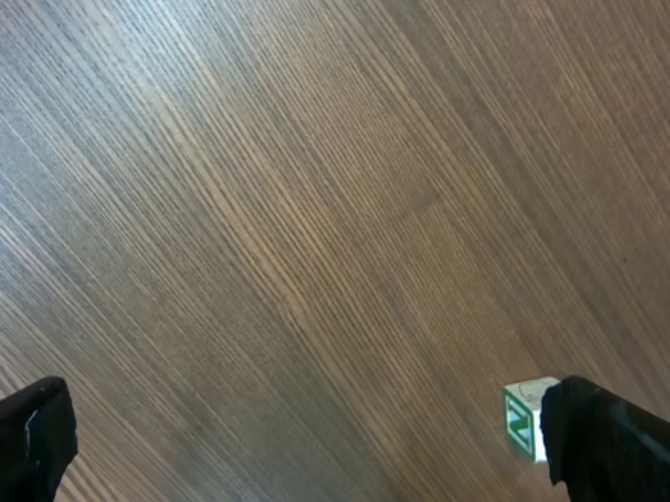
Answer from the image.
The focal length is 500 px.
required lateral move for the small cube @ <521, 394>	right
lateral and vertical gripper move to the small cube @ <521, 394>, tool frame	right: 0.109m, down: 0.124m
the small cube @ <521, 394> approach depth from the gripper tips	0.128m
